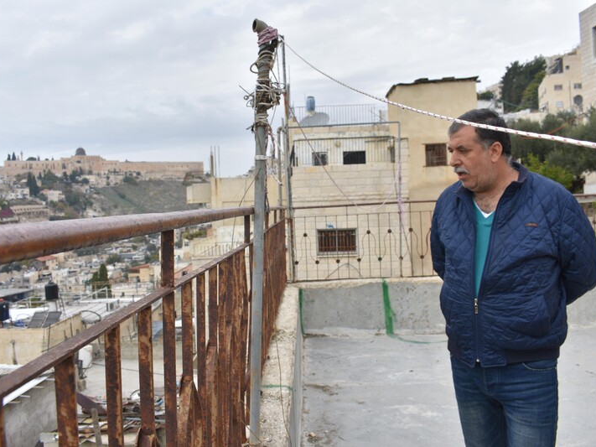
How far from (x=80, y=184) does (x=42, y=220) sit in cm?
3340

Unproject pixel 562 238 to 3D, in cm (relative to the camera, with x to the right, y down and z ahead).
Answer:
(105, 6, 212)

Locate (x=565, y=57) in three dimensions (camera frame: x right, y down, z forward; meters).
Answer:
(31.54, -19.58, 63.08)

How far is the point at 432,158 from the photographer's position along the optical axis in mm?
18074

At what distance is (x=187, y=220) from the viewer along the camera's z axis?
4.87 feet

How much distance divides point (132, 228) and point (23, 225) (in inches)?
14.3

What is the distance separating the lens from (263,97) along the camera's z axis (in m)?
2.23

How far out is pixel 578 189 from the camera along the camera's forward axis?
3034cm

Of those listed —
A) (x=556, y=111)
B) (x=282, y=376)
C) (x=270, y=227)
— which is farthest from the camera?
(x=556, y=111)

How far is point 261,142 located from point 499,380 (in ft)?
4.52

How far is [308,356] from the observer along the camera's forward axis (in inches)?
221

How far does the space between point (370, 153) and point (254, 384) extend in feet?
62.3

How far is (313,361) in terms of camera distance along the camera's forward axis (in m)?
5.45

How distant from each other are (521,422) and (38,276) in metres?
5.67

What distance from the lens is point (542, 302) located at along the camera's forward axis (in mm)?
2078

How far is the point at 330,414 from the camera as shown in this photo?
4149 millimetres

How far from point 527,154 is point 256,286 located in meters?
32.6

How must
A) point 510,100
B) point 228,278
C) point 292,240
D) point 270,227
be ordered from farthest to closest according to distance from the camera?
point 510,100, point 292,240, point 270,227, point 228,278

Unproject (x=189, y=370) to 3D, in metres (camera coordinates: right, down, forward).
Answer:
(-0.31, 0.42, 1.52)

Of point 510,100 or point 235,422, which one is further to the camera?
point 510,100

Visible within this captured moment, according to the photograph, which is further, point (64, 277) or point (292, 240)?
point (64, 277)

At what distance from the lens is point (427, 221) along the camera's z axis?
59.4 ft

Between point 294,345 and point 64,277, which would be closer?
point 294,345
